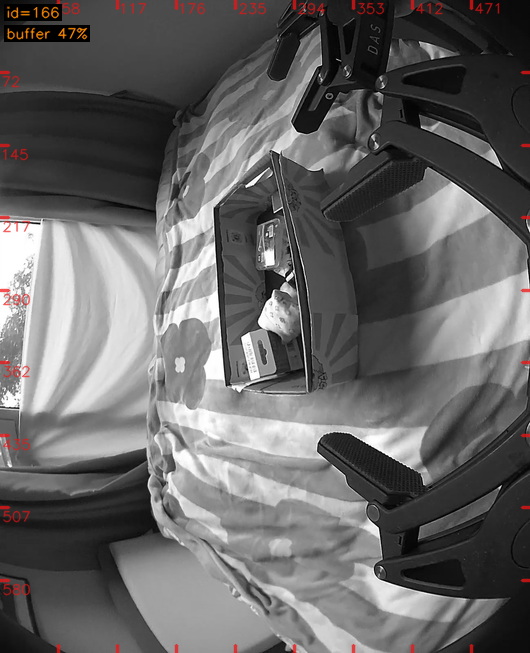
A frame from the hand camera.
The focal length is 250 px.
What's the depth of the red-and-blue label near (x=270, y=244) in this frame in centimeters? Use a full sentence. The camera sees the red-and-blue label near (x=270, y=244) at a depth of 36.8 centimeters.
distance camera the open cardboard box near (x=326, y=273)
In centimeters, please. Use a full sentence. In camera coordinates, the open cardboard box near (x=326, y=273) has a depth of 28.7 centimeters.
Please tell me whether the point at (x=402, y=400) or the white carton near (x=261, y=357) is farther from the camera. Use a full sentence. Ranking the point at (x=402, y=400) and the white carton near (x=261, y=357) by depth, the farther comes out as the white carton near (x=261, y=357).
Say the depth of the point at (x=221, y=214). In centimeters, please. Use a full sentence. The point at (x=221, y=214) appears at a camera distance of 40.3 centimeters.
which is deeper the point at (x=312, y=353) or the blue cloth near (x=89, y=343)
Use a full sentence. Between the blue cloth near (x=89, y=343) and the point at (x=312, y=353), the one that lies farther from the camera is the blue cloth near (x=89, y=343).
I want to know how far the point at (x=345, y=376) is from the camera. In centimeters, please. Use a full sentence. The point at (x=345, y=376) appears at a camera distance of 27.9 centimeters.
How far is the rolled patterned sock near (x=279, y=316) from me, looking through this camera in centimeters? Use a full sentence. From the viewpoint of this photo, the rolled patterned sock near (x=279, y=316) is 35.3 centimeters away.
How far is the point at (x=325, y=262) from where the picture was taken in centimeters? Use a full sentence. Measured from the camera, the point at (x=325, y=262) is 29.2 centimeters away.
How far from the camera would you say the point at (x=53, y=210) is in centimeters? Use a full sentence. The point at (x=53, y=210) has a depth from the camera of 70.4 centimeters.
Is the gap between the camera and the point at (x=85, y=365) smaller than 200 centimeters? Yes
